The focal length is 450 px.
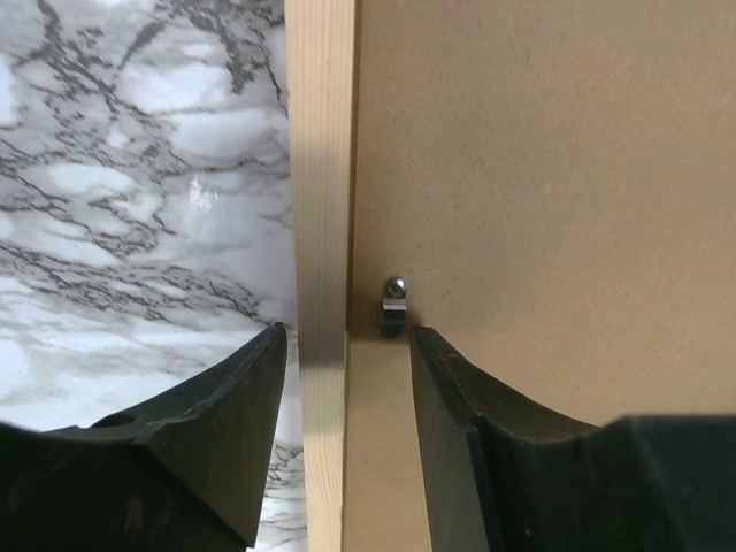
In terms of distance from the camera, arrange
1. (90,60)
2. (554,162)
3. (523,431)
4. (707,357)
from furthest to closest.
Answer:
(707,357)
(554,162)
(90,60)
(523,431)

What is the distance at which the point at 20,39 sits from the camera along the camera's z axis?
0.102 m

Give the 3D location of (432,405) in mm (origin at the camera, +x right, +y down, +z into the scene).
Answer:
(14, 28, 103)

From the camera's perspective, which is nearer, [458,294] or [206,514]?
[206,514]

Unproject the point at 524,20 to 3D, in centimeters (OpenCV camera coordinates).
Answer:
(3.7, -6.3, 10.8)

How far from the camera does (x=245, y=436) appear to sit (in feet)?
0.314

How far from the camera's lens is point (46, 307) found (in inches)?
5.50

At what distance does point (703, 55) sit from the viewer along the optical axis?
4.62 inches

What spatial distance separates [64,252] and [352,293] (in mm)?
86

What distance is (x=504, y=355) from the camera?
0.164 metres

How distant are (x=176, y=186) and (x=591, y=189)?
0.120 meters

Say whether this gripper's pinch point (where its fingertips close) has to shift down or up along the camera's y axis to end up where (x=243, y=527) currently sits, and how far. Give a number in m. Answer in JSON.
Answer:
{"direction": "down", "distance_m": 0.033}

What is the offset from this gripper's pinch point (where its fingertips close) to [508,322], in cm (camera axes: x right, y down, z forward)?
(5.4, -0.5, 0.7)

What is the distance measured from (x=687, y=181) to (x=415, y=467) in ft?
0.482

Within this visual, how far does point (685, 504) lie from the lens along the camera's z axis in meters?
0.030

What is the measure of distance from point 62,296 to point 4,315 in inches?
0.79

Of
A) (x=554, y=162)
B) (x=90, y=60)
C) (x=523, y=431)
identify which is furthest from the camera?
(x=554, y=162)

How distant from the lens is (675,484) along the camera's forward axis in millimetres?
30

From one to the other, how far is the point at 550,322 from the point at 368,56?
106mm

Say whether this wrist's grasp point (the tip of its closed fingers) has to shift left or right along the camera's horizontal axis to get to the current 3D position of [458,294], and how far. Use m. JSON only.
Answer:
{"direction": "right", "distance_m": 0.035}

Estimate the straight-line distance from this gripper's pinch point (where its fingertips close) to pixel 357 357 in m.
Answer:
0.012

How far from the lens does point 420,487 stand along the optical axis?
0.659 feet

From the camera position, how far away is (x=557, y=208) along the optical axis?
0.445ft

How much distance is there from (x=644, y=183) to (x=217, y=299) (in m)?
0.138

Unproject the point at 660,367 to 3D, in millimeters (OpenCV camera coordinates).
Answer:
(115, 34, 177)

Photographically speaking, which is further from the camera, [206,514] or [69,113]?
[69,113]
